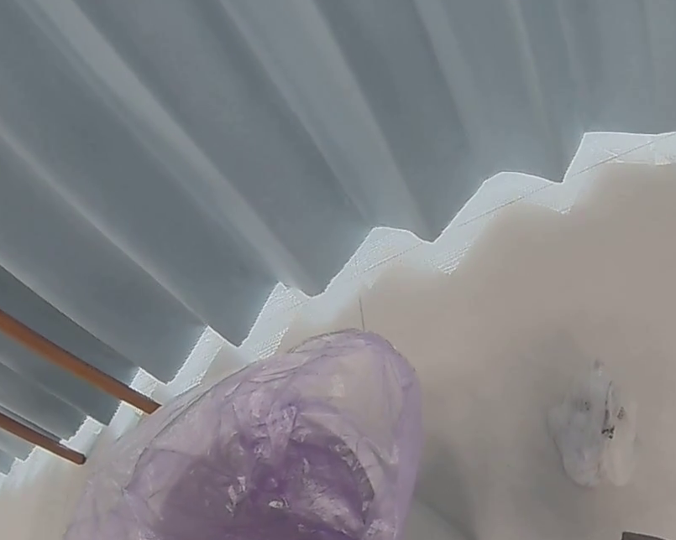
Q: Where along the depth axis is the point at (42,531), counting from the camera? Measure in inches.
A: About 32.4 in from the camera.
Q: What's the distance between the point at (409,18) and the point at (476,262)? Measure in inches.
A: My estimate is 13.9 in.
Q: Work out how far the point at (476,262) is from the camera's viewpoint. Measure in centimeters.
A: About 62.8 cm.
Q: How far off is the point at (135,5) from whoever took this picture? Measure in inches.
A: That's 18.4 in.
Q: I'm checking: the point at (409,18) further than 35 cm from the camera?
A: yes
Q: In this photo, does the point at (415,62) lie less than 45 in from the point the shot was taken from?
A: yes
